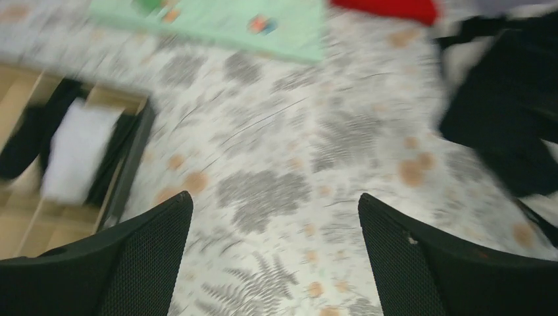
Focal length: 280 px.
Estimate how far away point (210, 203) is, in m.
0.373
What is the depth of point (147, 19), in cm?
42.7
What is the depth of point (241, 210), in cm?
37.9
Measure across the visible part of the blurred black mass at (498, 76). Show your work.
Real size ≈ 27.5 cm
Edge pixels: (498, 18), (498, 176)
Apparent size = 176 - 18 = 158 px
